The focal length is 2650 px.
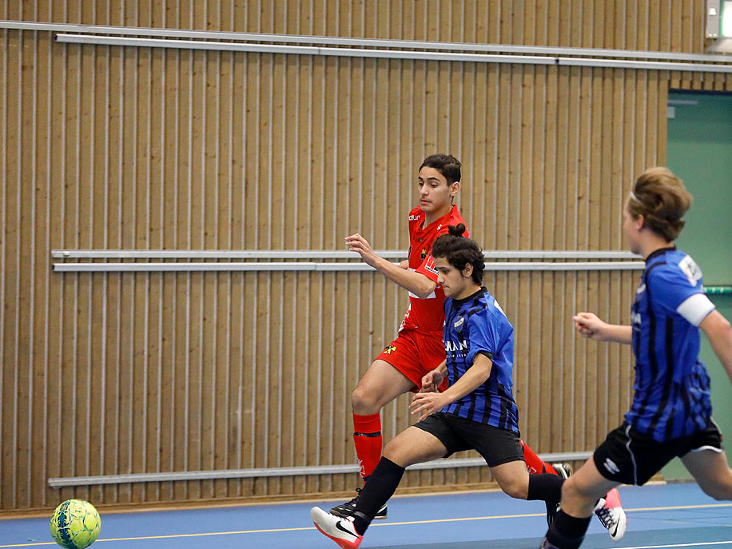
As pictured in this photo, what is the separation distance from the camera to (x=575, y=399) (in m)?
21.7

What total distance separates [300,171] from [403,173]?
3.25 feet

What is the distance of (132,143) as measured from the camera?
19.1 m

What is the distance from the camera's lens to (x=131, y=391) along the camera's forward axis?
19.3m

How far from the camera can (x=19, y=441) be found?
734 inches

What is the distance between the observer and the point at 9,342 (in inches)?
731

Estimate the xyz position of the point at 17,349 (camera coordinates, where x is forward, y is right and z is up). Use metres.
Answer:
(18.60, -2.43, -0.52)

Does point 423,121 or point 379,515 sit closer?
point 379,515

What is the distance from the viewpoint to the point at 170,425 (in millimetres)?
19509

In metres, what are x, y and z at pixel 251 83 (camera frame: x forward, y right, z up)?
(19.71, -0.85, 1.41)

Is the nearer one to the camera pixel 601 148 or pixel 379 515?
pixel 379 515

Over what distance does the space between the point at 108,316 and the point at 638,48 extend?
541 cm

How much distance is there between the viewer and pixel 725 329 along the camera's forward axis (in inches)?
399

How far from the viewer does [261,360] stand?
65.4ft

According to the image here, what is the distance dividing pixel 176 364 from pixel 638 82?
494 centimetres

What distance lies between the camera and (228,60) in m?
19.6

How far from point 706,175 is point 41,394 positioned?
7.13m

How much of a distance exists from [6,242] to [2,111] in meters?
0.91

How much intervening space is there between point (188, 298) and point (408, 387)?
3.97 m

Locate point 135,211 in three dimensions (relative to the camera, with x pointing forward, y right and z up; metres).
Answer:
(19.19, -1.66, 0.45)
